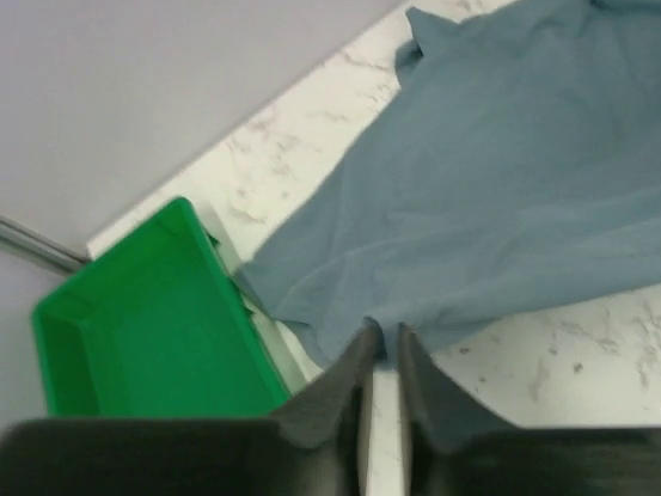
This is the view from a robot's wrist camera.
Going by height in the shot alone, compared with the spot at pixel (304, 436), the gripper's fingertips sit higher.
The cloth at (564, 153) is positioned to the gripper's right.
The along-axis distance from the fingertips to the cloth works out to 35.2 cm.
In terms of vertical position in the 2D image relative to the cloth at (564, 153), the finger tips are further down.
